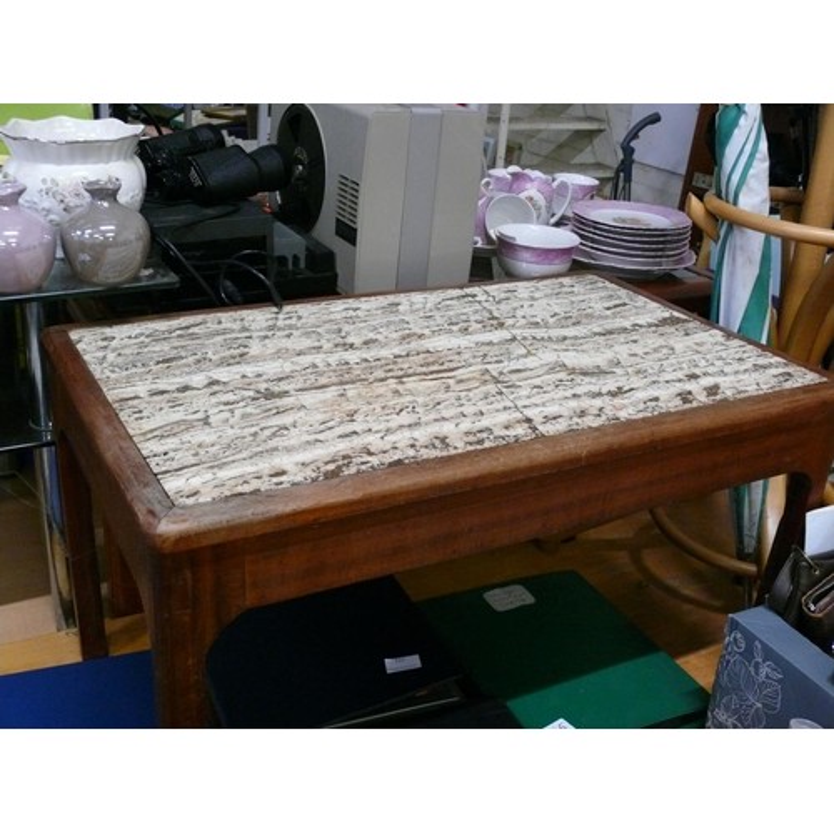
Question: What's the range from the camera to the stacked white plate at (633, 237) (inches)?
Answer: Approximately 84.9in.

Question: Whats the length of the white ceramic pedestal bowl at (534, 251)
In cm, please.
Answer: I'd guess 11.4cm.

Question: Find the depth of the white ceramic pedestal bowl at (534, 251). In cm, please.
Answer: Somewhere near 208.9cm.

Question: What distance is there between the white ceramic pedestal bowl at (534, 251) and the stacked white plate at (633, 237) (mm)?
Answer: Looks like 171mm.

